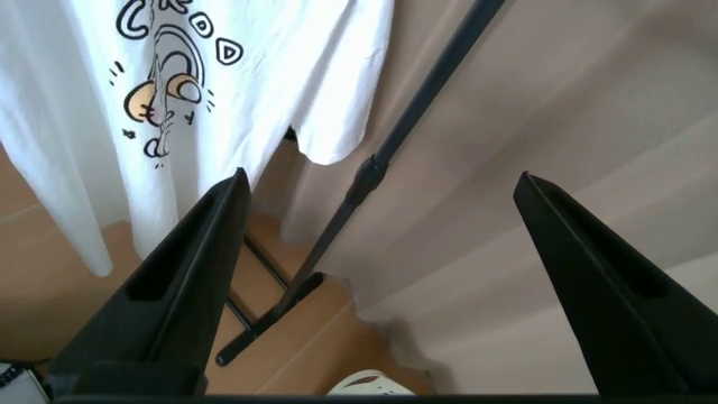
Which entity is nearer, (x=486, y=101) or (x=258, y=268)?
(x=486, y=101)

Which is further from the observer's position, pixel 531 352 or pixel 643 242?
pixel 531 352

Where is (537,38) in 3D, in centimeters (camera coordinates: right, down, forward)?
(22.4, -20.7, 45.4)

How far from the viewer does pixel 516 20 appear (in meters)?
0.446

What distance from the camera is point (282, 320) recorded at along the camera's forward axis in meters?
1.129

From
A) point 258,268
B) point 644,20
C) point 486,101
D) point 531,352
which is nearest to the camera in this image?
point 644,20

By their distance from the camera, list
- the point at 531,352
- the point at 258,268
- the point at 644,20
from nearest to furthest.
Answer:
the point at 644,20 < the point at 531,352 < the point at 258,268

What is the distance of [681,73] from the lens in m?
0.381

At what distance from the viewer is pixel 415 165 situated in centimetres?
72.5

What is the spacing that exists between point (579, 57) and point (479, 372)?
871 millimetres

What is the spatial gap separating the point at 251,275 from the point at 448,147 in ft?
2.562

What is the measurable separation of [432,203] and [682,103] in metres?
0.437

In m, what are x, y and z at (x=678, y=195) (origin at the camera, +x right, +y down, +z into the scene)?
(0.388, -0.010, 0.441)

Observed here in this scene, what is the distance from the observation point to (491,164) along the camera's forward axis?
0.616 m

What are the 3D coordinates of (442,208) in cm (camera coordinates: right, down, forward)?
(17.3, 0.8, 75.5)

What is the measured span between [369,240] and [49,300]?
82.2 centimetres

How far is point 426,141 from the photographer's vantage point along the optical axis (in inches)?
26.30

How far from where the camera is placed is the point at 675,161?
42.1 cm

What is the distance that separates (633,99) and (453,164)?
0.953ft

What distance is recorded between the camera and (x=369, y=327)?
125.8 centimetres

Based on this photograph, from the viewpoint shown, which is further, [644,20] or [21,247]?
[21,247]

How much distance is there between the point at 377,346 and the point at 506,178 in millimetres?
853

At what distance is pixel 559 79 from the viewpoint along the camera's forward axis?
0.475 m
